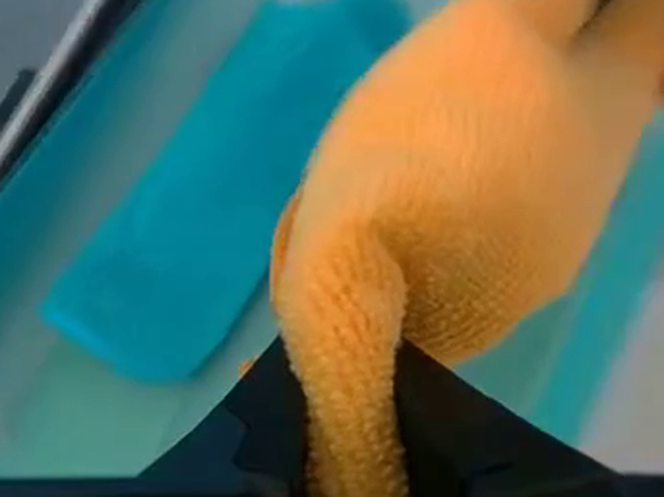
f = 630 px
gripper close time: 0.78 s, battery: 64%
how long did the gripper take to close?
it took 0.78 s to close.
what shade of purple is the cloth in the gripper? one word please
orange
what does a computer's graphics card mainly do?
it handles drawing the images and video you see on the screen.
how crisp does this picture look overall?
it's pretty soft and blurry, especially in the background.
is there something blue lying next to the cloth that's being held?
yes, there is
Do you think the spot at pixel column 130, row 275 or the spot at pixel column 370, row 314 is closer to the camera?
the spot at pixel column 370, row 314
